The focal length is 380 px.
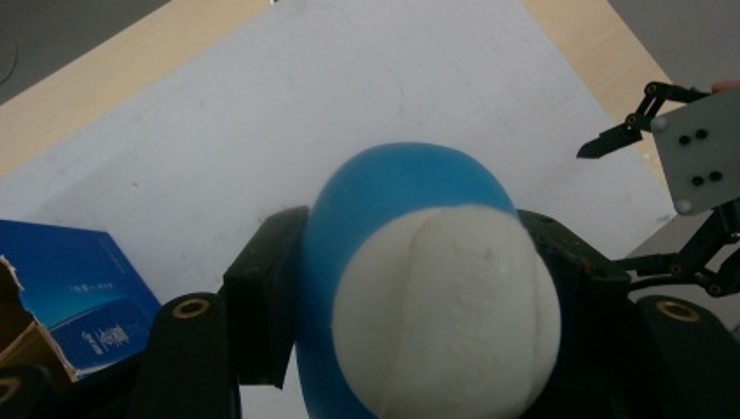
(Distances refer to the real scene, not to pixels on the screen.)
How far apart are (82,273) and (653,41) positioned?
73.6 cm

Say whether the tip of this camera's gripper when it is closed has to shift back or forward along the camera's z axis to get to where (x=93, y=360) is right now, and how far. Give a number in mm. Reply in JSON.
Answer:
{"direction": "forward", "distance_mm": 169}

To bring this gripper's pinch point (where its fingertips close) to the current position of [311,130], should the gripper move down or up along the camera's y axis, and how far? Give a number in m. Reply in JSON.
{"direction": "up", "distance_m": 0.103}

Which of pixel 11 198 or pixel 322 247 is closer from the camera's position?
pixel 322 247

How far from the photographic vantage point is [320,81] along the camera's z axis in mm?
459

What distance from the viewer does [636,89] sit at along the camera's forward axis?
48.3 centimetres

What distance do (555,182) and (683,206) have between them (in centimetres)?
23.4

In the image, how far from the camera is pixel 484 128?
1.529ft

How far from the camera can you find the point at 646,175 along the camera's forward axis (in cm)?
47.2

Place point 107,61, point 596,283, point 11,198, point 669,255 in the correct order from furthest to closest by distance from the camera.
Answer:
point 107,61
point 11,198
point 669,255
point 596,283

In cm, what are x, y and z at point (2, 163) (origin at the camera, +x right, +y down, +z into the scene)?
(-43.3, -5.5, 44.3)

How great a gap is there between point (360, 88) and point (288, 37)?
0.108 meters

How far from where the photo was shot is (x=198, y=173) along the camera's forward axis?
440 millimetres

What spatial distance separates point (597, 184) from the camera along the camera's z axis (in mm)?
467

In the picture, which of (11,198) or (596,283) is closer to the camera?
(596,283)

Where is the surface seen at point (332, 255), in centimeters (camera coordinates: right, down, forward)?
(-0.8, 1.0, 8.0)

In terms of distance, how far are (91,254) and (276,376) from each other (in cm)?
39.1

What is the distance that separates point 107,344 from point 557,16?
2.001ft

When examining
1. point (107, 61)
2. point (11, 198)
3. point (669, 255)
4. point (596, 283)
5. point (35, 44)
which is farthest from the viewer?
point (35, 44)

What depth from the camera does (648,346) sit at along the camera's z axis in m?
0.062

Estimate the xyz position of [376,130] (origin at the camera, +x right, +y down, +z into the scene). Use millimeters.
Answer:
(7, -96, 457)

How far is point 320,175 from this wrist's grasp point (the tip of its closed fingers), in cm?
34.5

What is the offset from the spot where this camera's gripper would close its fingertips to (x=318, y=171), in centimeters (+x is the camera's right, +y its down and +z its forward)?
(-7.1, -5.2, 33.4)

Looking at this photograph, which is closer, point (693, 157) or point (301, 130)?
point (693, 157)

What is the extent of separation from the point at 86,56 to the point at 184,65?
0.413ft

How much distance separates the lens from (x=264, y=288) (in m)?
0.070

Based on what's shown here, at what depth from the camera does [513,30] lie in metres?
0.481
